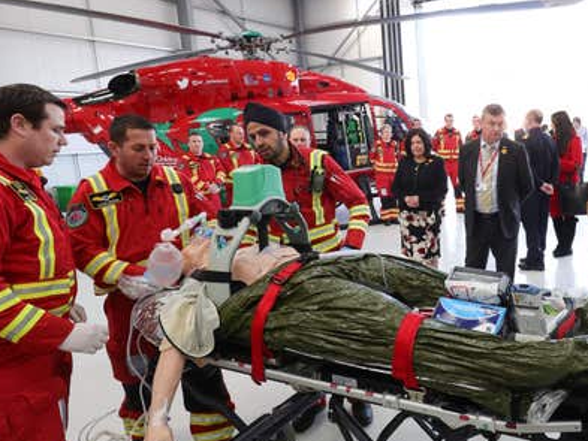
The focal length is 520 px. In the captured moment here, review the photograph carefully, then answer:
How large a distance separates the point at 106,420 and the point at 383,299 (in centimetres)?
201

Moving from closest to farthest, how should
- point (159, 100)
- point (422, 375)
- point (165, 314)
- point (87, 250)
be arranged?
point (422, 375) < point (165, 314) < point (87, 250) < point (159, 100)

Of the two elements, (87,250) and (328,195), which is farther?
(328,195)

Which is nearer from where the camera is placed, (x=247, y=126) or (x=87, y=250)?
(x=87, y=250)

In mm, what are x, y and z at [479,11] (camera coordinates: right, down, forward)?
(1824, -2047, 5038)

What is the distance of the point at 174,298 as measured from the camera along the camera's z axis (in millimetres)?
1671

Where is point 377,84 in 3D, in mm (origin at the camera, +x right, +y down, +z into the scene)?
(2404, -3826, 14750)

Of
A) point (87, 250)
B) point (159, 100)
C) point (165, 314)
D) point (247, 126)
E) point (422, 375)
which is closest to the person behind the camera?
point (422, 375)

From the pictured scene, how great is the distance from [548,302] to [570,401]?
36cm

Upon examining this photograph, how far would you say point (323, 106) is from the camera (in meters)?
7.71

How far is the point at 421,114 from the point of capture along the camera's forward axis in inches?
545

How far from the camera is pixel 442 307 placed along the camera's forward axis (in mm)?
1448

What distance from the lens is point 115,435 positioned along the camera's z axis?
5.90ft

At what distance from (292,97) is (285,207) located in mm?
5759

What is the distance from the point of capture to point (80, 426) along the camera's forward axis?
9.01 feet

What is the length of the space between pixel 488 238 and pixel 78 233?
2710 mm

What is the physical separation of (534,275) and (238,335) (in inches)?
151

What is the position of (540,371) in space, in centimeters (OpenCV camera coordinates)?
(57, 35, 112)

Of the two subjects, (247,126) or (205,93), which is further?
(205,93)

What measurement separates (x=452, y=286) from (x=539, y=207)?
381cm

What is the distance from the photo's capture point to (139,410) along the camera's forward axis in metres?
2.31

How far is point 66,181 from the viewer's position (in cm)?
1069

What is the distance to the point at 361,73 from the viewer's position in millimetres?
15051
